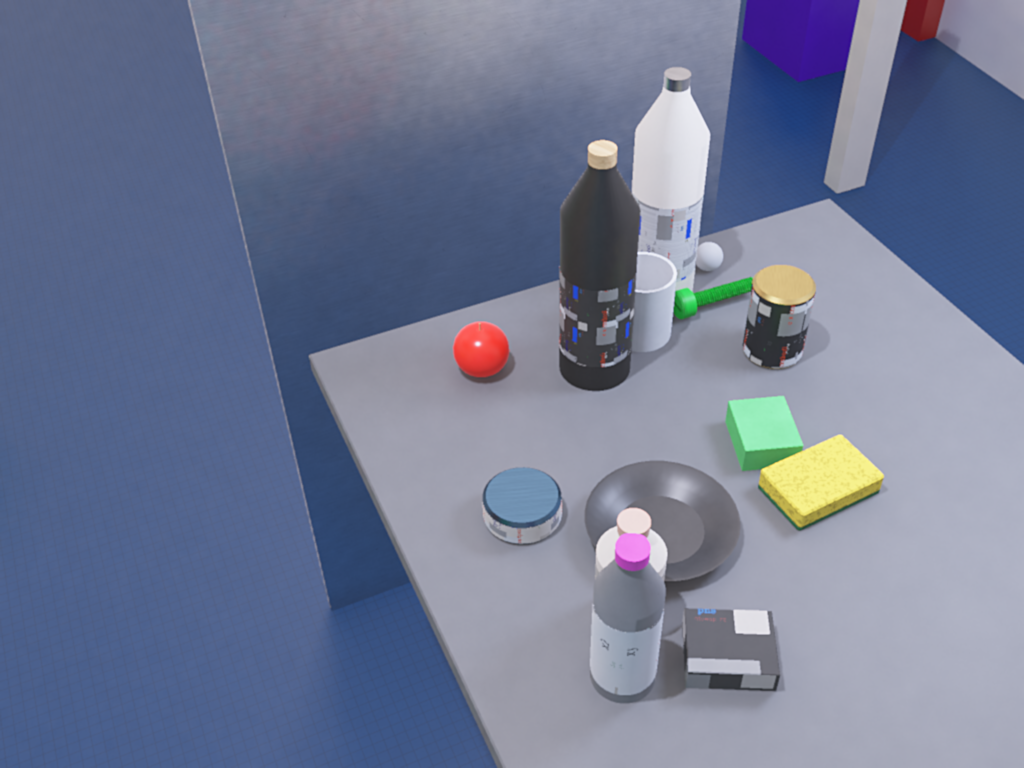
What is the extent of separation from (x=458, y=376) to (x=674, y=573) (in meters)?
0.39

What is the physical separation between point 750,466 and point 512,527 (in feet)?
0.93

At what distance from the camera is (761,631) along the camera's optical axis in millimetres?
1064

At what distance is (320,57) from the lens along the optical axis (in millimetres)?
1483

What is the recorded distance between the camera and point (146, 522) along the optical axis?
2428 mm

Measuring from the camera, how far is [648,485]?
4.023ft

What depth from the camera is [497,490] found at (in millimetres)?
1193

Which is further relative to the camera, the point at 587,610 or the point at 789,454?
the point at 789,454

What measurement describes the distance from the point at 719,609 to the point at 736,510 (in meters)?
0.13

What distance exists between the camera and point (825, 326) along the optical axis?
1426 mm

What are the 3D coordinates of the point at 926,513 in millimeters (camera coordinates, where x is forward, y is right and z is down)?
(1201, 446, 139)

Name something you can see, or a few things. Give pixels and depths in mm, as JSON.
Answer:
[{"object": "sponge", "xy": [820, 482], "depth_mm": 1198}, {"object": "bottle", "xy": [626, 622], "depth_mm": 954}]

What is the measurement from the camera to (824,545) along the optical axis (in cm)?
117.3

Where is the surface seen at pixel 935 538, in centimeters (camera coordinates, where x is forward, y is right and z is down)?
(117.6, 44.6, 16.3)

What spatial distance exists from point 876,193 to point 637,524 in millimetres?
2543

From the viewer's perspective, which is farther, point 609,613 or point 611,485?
point 611,485

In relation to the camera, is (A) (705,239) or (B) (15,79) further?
(B) (15,79)

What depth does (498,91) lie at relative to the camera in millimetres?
1632
